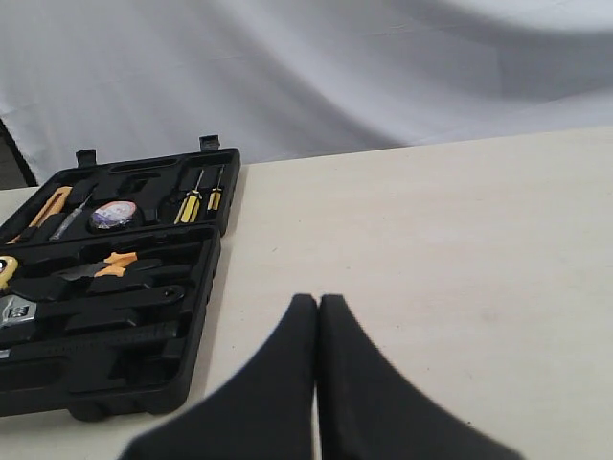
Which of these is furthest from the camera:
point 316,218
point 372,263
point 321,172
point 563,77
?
point 563,77

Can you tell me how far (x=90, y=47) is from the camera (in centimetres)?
100.4

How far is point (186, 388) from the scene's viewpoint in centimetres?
34.2

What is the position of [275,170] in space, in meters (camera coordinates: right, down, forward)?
(-0.045, -0.059, 0.688)

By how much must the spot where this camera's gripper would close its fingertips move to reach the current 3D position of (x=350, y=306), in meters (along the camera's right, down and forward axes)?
(0.037, 0.049, 0.288)

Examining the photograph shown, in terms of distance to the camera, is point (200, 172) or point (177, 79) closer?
point (200, 172)

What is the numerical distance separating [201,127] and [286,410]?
1100 millimetres

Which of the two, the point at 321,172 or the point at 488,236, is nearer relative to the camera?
the point at 488,236

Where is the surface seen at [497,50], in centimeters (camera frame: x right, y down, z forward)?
(40.6, -33.9, 100.9)

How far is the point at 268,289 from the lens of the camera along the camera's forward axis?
1.457 ft

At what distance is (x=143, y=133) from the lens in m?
1.110

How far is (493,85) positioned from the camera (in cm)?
104.3

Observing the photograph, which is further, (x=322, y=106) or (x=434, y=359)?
(x=322, y=106)

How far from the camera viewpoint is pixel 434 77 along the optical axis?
1046mm

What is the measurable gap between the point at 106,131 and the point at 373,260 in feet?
2.826

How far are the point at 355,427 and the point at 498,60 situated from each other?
1.096m

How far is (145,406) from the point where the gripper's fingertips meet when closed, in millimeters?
262

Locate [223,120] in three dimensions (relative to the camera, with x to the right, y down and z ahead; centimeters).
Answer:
(-19.4, -21.2, 111.0)

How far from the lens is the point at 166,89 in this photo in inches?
41.87

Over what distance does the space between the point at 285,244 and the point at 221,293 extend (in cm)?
9.3

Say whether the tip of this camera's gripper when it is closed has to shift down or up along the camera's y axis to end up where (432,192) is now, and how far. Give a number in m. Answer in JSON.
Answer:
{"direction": "up", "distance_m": 0.056}

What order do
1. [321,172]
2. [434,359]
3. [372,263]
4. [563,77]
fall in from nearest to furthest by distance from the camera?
[434,359]
[372,263]
[321,172]
[563,77]

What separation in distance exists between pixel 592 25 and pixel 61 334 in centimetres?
108.8

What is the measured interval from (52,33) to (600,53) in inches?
44.85

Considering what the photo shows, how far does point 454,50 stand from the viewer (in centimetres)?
101.5

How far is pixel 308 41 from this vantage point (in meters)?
1.020

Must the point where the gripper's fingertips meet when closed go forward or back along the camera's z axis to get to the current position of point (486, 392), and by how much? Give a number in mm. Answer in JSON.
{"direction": "forward", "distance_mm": 200}
